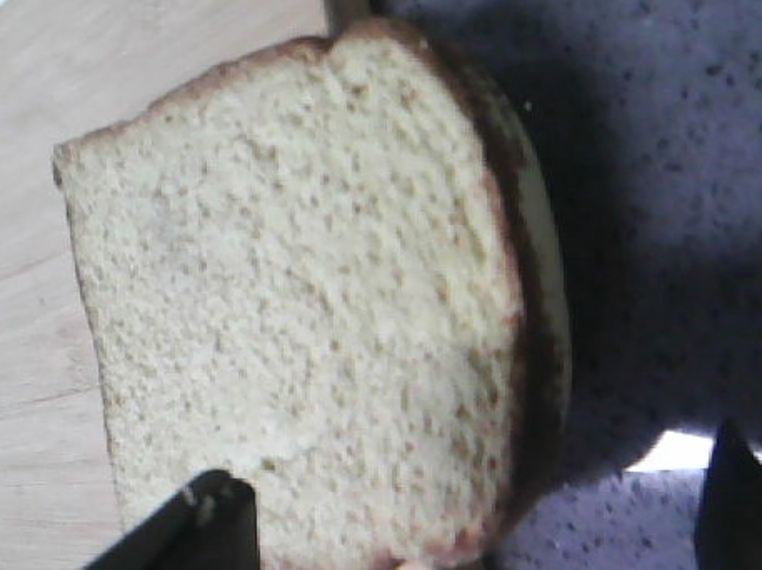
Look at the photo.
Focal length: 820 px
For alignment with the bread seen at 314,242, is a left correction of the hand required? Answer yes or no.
Yes
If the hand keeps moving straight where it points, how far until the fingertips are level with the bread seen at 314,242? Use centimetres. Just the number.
6.1
